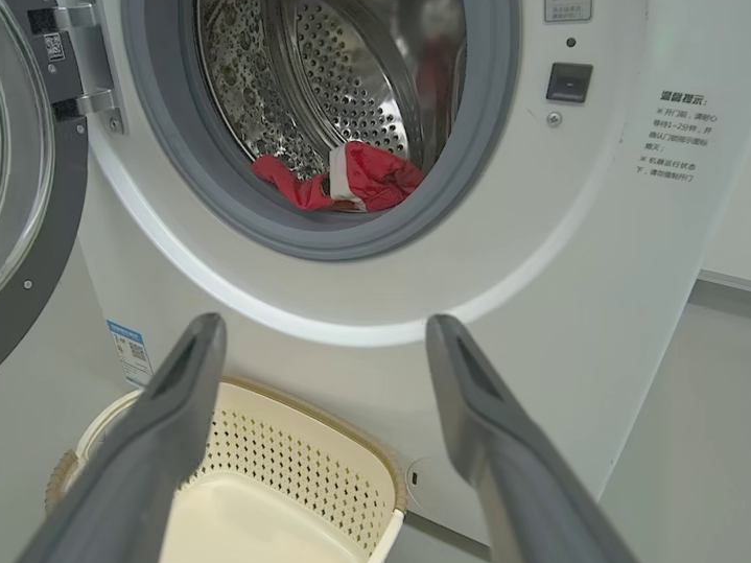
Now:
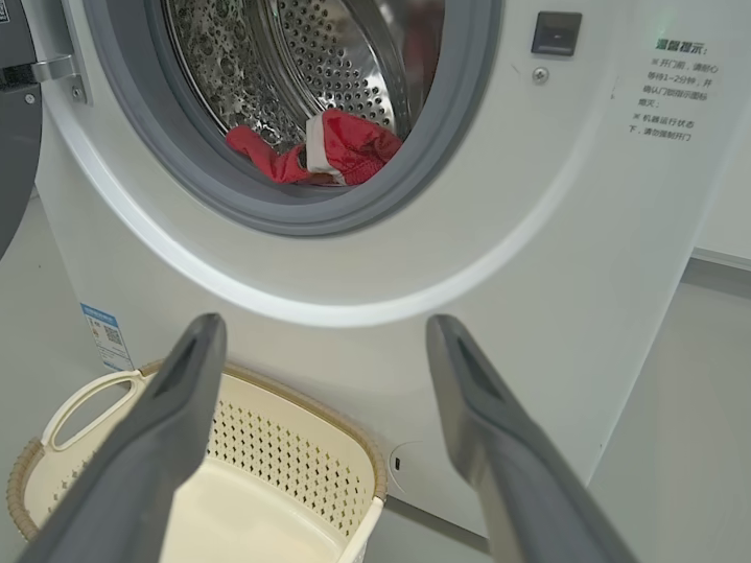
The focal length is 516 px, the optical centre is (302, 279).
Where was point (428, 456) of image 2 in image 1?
[445, 471]
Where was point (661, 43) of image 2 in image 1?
[665, 94]
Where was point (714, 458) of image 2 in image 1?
[721, 475]
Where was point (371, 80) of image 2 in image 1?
[385, 108]
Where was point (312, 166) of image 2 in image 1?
[335, 194]
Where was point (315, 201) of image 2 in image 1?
[339, 227]
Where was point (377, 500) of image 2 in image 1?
[398, 513]
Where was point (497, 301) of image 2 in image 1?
[513, 324]
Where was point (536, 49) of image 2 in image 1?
[550, 96]
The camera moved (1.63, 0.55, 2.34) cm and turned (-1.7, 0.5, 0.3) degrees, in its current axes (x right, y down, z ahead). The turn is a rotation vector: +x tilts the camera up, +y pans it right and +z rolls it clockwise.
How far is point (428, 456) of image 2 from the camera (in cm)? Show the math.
Match in image 1: (445, 471)
Lens distortion: small
Corrected for the turn = (445, 471) rotated by (1.7, -0.5, -0.3) degrees = (440, 453)
Parallax in x = 440 - 428 = 12 px
Pixels from centre = 440 - 302 = 138 px
Depth = (focal length * move right - pixels from centre * move ahead) / parallax = (516 * 1.63 - 138 * 2.34) / 12 = (841.08 - 322.92) / 12 = 518.16 / 12 = 43.2 cm
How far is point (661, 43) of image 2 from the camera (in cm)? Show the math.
Match in image 1: (665, 94)
Lens distortion: too large to triangulate
Estimated depth: about 21.6 cm
